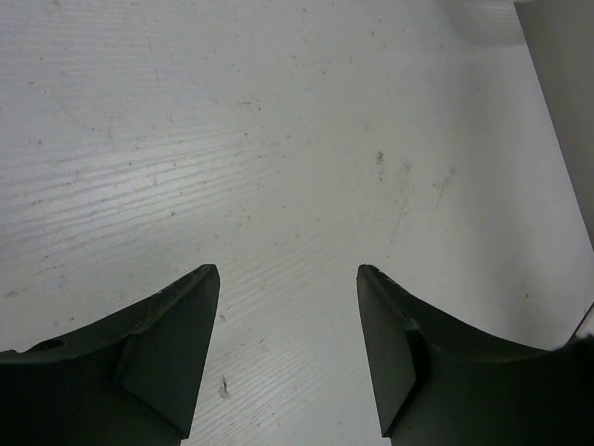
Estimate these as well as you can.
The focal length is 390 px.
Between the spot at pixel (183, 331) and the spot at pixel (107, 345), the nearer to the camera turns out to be the spot at pixel (107, 345).
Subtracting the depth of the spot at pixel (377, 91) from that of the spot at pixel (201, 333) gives -0.187 m.
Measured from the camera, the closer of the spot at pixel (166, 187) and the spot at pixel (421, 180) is the spot at pixel (166, 187).
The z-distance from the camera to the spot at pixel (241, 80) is 0.237 m.
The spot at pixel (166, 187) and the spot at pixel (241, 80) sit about 0.085 m from each other.
